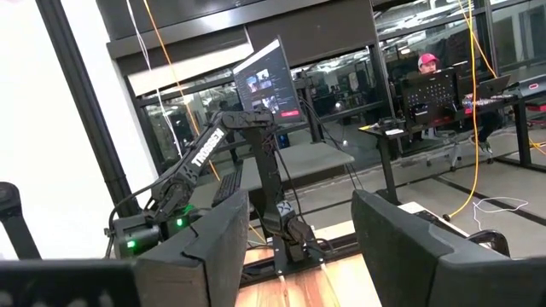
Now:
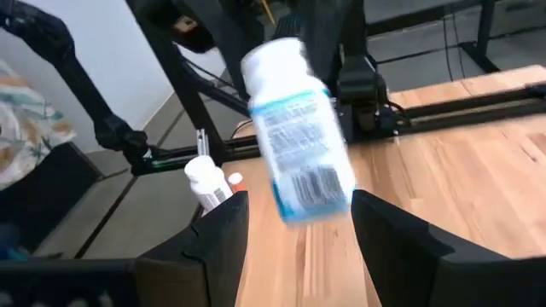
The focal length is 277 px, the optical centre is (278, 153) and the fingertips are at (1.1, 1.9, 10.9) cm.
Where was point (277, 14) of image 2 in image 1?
[222, 173]
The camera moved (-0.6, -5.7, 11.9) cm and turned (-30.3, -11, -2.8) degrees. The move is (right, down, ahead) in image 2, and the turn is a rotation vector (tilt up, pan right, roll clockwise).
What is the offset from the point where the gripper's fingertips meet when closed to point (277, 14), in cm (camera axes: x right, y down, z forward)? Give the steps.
Match in image 1: (222, 173)
Lens distortion: small
Without the rotation = (222, 173) rotated by (30.3, 11, 2.8) degrees = (277, 16)
Parallax in y = 16 − 14 = 2 px, too small to triangulate
Depth ≈ 16.7 cm
Right of the camera = (x − centre x) × depth ÷ focal length = (277 − 278) × 16.7 ÷ 277 = -0.1 cm
Down from the camera = (y − centre y) × depth ÷ focal length = (14 − 153) × 16.7 ÷ 277 = -8.4 cm
Offset = (right, down, depth) − fingertips = (-0.1, -8.4, 16.7) − (1.1, 1.9, 10.9) = (-1.2, -10.3, 5.8) cm
Is that point where the fingertips would close? no
